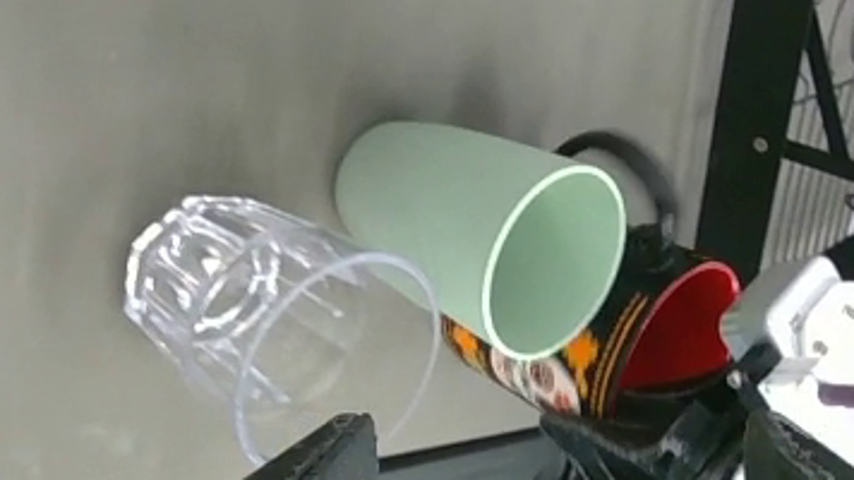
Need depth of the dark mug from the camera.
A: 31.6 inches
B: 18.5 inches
B
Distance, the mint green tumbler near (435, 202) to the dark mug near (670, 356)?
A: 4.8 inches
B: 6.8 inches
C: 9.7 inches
B
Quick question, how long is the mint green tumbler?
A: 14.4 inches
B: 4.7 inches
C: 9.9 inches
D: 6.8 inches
B
